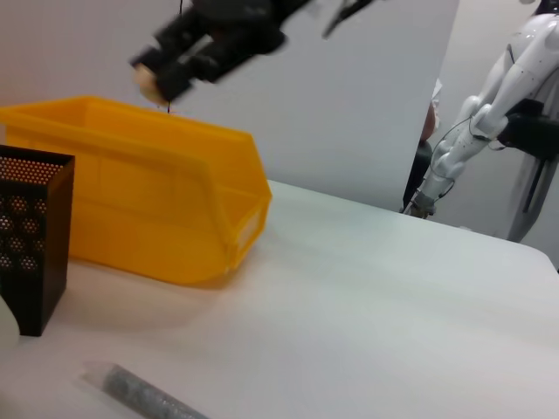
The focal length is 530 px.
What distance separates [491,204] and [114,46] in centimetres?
200.0

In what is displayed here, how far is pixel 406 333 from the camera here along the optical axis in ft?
1.52

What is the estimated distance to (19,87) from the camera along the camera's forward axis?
87.5 centimetres

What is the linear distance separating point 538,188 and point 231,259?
72.22 inches

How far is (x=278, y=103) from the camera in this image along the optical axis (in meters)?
0.84

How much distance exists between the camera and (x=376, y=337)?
449 millimetres

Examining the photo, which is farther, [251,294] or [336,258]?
[336,258]

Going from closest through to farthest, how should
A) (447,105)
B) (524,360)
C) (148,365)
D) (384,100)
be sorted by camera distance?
(148,365) → (524,360) → (384,100) → (447,105)

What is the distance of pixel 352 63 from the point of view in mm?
806

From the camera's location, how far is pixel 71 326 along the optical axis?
38.0 cm

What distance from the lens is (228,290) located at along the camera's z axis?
47.5cm

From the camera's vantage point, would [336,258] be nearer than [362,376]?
No

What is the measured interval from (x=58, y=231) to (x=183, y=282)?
0.402ft

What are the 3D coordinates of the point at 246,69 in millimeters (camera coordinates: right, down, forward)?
(-42, -222, 832)

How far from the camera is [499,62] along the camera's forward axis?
1.98m

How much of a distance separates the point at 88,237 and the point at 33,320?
0.377ft

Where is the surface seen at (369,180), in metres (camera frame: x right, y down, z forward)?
(0.155, -0.050, 0.856)
